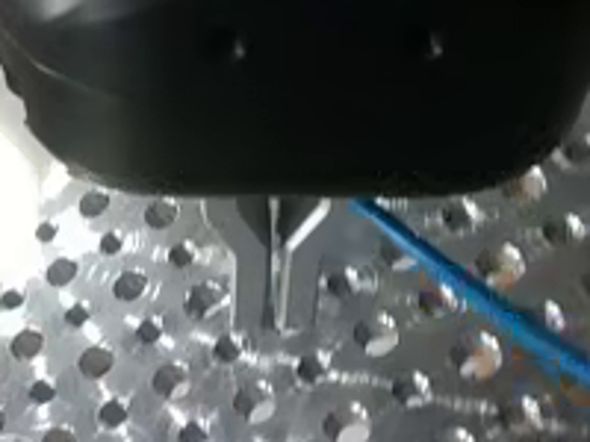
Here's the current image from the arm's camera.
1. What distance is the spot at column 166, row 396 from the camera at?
19.0 centimeters.
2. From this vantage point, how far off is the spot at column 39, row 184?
23.5 centimeters.
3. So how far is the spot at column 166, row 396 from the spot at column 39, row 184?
7.7 centimeters.
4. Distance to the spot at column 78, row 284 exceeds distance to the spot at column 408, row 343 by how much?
3.0 centimeters.
